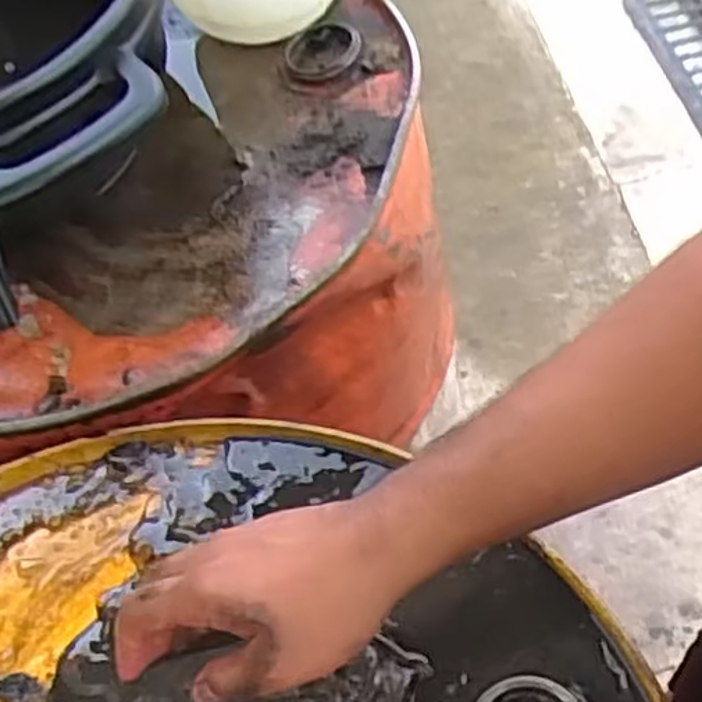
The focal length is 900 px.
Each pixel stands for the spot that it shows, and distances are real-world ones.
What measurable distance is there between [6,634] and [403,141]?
1.413 feet

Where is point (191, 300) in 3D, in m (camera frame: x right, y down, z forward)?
(-0.112, -0.035, 0.669)

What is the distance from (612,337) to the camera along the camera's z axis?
0.393 metres

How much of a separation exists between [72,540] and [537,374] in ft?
1.075

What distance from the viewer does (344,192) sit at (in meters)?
0.697

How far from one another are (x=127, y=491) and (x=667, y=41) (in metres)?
2.011

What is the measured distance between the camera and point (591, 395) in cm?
39.3

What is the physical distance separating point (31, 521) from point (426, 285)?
0.365m

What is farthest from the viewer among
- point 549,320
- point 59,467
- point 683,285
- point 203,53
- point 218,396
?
point 549,320

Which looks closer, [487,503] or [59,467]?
[487,503]

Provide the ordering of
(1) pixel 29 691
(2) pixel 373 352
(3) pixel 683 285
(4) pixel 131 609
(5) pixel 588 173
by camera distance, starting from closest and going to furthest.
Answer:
1. (3) pixel 683 285
2. (4) pixel 131 609
3. (1) pixel 29 691
4. (2) pixel 373 352
5. (5) pixel 588 173

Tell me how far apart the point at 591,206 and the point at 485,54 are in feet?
1.756

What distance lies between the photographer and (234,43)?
81.9 centimetres

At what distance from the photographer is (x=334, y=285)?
65.6cm

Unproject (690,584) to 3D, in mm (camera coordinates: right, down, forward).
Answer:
(525, 362, 1334)

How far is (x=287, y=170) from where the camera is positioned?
72.8 centimetres

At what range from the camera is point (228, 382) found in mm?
688

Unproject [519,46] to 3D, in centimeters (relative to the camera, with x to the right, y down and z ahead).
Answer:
(40.1, -71.9, 211.8)

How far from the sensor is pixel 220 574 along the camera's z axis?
1.377 ft

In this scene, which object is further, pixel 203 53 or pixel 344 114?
pixel 203 53

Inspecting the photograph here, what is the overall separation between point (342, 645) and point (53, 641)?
0.731 ft

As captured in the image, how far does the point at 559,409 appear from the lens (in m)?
0.395
